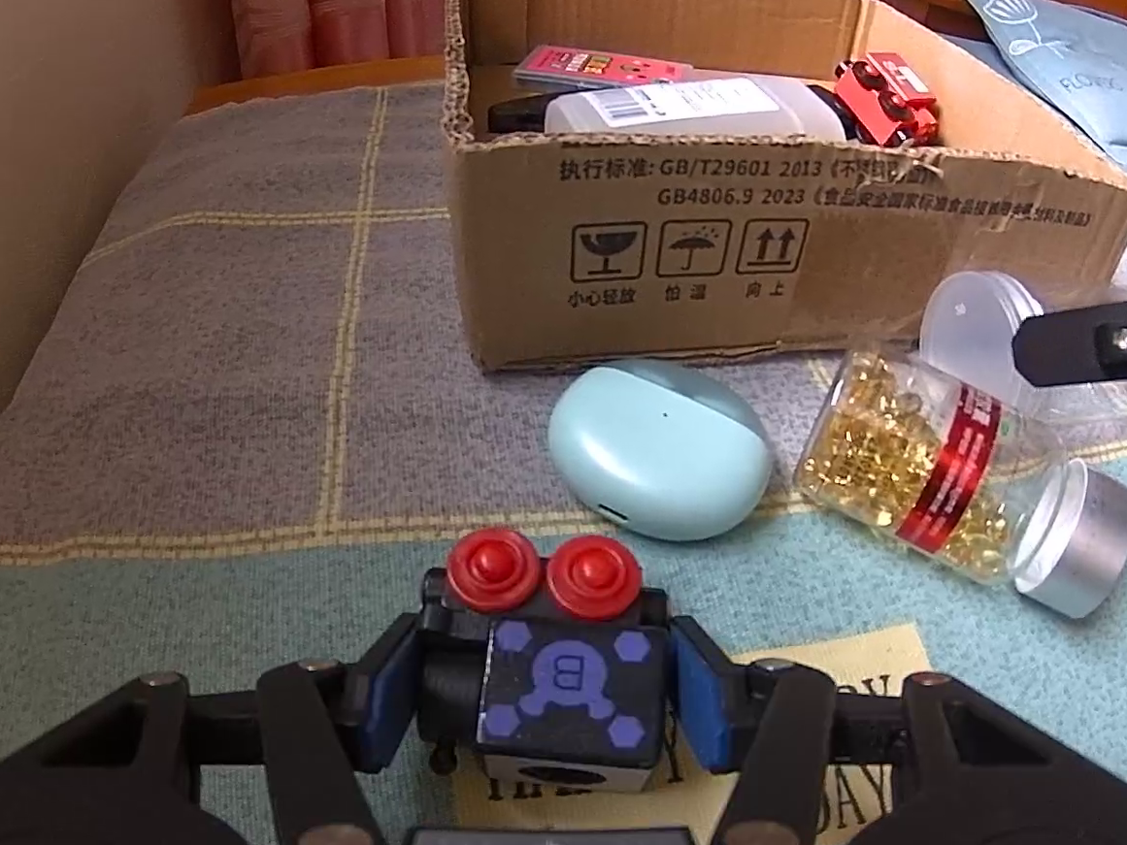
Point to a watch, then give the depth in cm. There isn't a watch in this view.
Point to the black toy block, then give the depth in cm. (572, 692), 13 centimetres
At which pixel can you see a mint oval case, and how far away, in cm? (659, 464), 17 centimetres
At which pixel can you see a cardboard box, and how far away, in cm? (751, 236), 19 centimetres
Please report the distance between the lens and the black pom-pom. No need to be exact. I can't answer that: there isn't a black pom-pom in the photo.
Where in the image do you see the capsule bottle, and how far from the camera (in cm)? (965, 478), 15 centimetres
